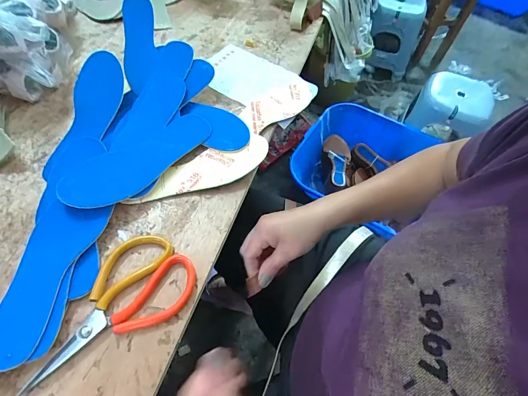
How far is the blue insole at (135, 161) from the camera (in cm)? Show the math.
Opposite edges: (60, 201), (209, 126)
Physical size ≈ 23.1 cm
Size in pixels = √((209 − 60)² + (201 − 126)²) = 167 px
Focal length ≈ 310 px
Depth = focal length × physical size / size in pixels = 310 × 23.1 / 167 = 42.9 cm
